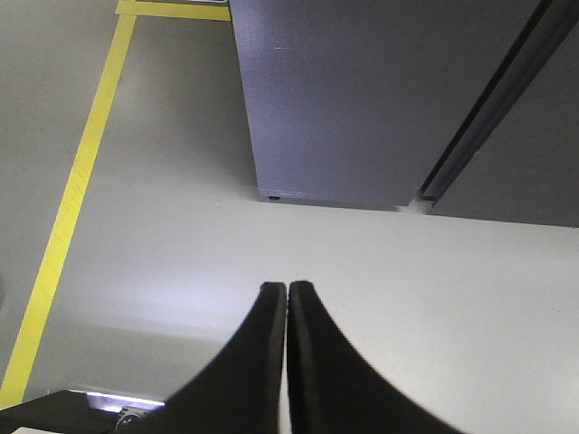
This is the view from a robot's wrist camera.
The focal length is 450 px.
<question>Less than 90 centimetres from the camera: is that where the spot at (78, 44) is? Return a boolean.</question>
<answer>False</answer>
<question>Quick sanity check: the spot at (466, 261) more than 200 centimetres out from the camera? Return a boolean.</question>
<answer>False</answer>
<question>i need the depth for the spot at (135, 190)
Answer in cm.</question>
<answer>110</answer>
<question>What's the distance from my viewpoint to the spot at (330, 100) (cm)?</question>
<answer>68</answer>
<question>What's the camera depth reading for the spot at (472, 298) (cm)?</question>
<answer>99</answer>
<question>Hey, which is nearer the camera, the spot at (533, 72) or the spot at (14, 111)?</question>
<answer>spot at (533, 72)</answer>
<question>distance from the spot at (533, 72) to the spot at (78, 44) (cm)?</question>
<answer>119</answer>
